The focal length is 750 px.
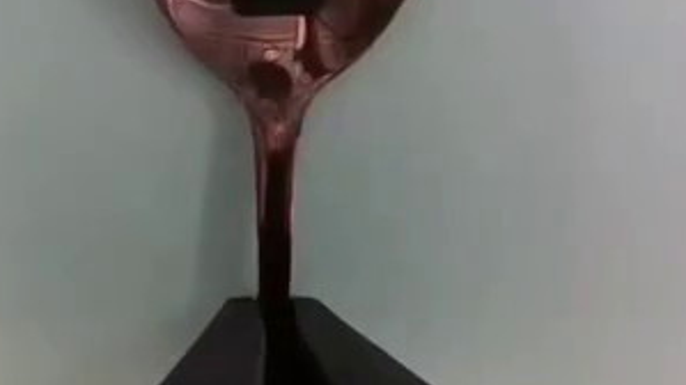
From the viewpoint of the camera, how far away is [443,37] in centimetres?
10.6

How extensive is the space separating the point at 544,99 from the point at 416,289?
0.104 ft

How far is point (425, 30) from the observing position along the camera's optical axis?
0.10m

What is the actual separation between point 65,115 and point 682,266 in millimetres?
90

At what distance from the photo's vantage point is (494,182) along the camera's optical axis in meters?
0.11

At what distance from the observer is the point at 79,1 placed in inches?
3.83

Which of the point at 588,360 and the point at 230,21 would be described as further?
the point at 588,360

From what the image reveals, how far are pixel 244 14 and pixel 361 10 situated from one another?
0.01m

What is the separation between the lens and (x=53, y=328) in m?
0.10

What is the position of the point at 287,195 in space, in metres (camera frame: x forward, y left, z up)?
(0.103, 0.008, 0.000)

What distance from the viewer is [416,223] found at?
109 mm

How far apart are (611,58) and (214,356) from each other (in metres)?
0.07

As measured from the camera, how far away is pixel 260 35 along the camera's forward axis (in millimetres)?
96

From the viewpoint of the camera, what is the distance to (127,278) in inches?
4.05

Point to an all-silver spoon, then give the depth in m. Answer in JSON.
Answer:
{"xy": [274, 10], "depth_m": 0.096}

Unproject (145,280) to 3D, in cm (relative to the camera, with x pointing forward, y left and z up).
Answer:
(10.3, 2.8, -1.2)
